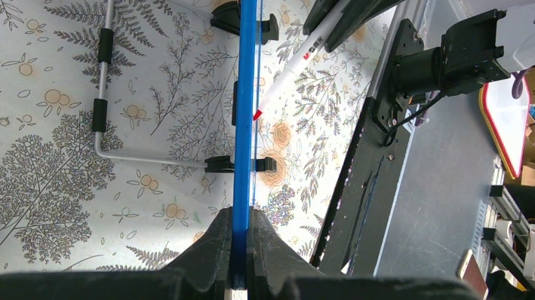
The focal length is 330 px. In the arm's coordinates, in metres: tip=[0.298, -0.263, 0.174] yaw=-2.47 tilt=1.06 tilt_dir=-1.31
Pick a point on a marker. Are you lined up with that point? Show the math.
Marker: pixel (315, 41)
Spot straight below the gripper: (137, 206)
Offset right in the image ≈ 0.047 m
Offset up in the image ≈ 0.097 m
Image right, in the arm's axes = (cos(yaw), sin(yaw)) = (cos(-2.47), sin(-2.47)) = (-0.783, -0.622)
Image up, in the arm's axes = (-sin(yaw), cos(yaw)) = (0.622, -0.783)
Move = offset right × image right + offset up × image up = 0.047 × (-0.783, -0.622) + 0.097 × (0.622, -0.783) = (0.024, -0.105) m
Goal = tip + move = (0.298, -0.263) + (0.024, -0.105) = (0.322, -0.368) m
Distance to move = √(0.024² + (-0.105)²) = 0.108 m
Lined up (within 0.02 m)? 0.108 ≥ 0.02, so no
